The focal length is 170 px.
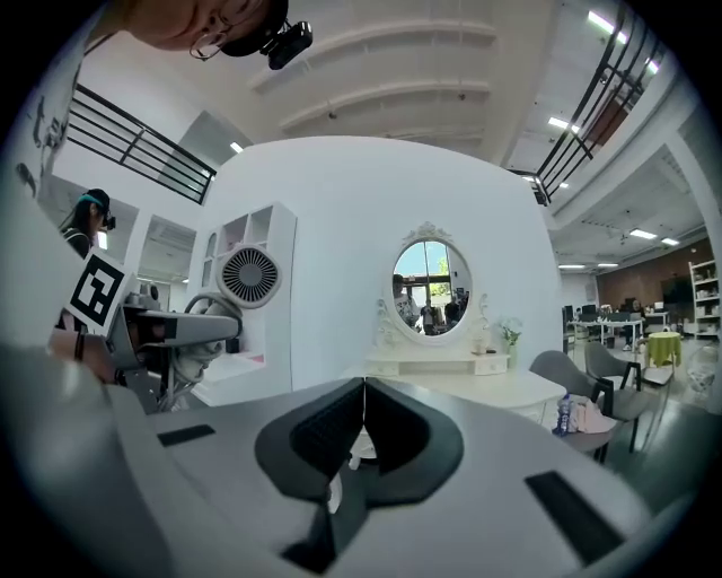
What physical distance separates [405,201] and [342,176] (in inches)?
23.76

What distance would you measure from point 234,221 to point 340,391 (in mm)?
1770

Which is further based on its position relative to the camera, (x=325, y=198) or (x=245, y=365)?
(x=325, y=198)

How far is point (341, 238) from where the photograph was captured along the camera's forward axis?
116.7 centimetres

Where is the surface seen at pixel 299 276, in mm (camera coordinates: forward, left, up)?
(1241, 481, 111)

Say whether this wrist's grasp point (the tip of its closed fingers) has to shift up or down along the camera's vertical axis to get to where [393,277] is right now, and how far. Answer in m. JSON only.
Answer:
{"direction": "up", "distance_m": 0.134}

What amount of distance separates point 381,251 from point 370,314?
0.404 m

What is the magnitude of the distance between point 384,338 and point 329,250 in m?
0.703

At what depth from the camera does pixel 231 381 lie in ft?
2.355

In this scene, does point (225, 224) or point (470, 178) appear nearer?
point (470, 178)

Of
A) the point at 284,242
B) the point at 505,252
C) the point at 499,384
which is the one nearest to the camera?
the point at 499,384

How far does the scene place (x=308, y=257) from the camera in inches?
48.54

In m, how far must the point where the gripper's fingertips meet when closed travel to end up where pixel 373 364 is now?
0.812

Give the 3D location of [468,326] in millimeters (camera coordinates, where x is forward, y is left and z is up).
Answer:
(836, -577, -198)

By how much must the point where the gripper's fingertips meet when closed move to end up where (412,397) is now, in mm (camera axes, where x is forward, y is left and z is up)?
(-32, -31, 0)

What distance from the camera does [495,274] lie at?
0.844 meters

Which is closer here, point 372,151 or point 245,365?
point 245,365

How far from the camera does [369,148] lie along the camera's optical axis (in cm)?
124.2

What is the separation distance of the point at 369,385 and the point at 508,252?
46.65 inches

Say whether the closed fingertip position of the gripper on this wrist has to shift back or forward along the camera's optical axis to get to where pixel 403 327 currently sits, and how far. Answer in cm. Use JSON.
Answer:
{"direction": "forward", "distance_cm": 83.3}

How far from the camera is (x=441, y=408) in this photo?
63 mm

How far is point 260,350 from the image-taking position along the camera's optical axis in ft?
3.910

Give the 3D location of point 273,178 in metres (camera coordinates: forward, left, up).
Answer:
(1.516, 0.961, 1.200)

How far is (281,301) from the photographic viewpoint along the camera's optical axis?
3.816ft

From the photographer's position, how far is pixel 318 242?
1.224 m

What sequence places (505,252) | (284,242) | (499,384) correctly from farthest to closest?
(284,242), (505,252), (499,384)

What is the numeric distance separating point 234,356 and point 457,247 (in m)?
1.719
